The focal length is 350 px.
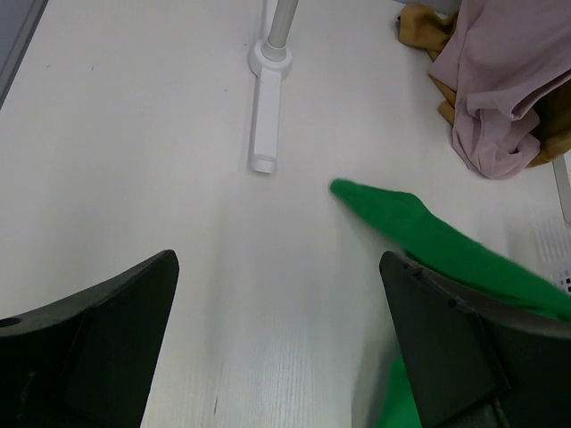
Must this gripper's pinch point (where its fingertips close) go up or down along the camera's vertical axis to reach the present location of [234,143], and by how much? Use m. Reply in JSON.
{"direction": "up", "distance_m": 0.115}

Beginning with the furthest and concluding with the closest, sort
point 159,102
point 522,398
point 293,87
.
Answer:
point 293,87 > point 159,102 > point 522,398

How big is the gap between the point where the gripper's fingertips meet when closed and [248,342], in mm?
251

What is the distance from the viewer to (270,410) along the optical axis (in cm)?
35.1

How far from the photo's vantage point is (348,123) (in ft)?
1.651

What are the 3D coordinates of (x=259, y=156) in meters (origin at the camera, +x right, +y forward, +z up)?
(-0.034, 0.427, 0.074)

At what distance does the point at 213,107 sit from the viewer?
462mm

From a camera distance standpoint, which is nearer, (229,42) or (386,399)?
(386,399)

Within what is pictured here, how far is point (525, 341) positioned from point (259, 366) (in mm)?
337

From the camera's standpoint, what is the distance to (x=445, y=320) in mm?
94

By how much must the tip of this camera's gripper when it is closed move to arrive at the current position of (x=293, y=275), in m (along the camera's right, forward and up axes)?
(0.010, 0.257, -0.049)

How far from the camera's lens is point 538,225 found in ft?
1.694

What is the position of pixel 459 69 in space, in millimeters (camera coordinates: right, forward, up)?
(266, 532, 229)

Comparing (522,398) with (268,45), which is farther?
(268,45)

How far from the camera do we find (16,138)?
0.390 m

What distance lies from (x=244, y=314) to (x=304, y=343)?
0.244 ft

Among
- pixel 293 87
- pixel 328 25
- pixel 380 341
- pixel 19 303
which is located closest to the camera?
pixel 19 303

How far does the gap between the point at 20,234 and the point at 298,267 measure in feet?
0.976

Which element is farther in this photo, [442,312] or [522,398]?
[442,312]

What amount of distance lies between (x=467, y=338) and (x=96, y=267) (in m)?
0.372

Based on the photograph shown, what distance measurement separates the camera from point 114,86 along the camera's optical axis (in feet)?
1.447

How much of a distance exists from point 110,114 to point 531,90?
49.0 centimetres

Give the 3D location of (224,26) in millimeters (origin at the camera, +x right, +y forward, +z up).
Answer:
(-93, 516, 286)

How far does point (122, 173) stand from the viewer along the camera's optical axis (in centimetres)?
40.4

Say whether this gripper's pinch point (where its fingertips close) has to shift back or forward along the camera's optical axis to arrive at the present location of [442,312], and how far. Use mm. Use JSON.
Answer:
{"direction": "back", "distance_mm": 54}

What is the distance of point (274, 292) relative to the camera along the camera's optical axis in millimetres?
394

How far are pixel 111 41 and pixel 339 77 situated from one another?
0.325 metres
